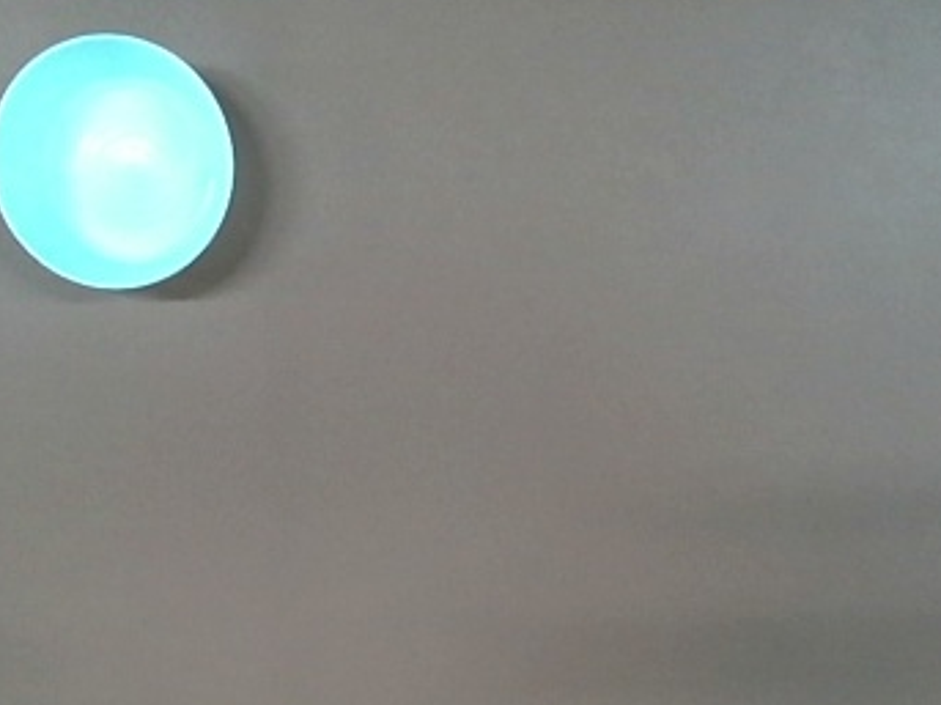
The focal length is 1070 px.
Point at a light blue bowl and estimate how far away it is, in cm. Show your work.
Position in the image: (108, 135)
Opposite edges: (111, 34), (111, 289)
Span in the image = 289 − 34 = 255 px
Actual span ≈ 12.2 cm
Distance = focal length × actual span ÷ span in the image = 1070 × 12.2 ÷ 255 = 51.2 cm
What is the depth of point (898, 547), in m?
0.594
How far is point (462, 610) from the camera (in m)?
0.607
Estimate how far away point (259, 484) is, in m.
0.594
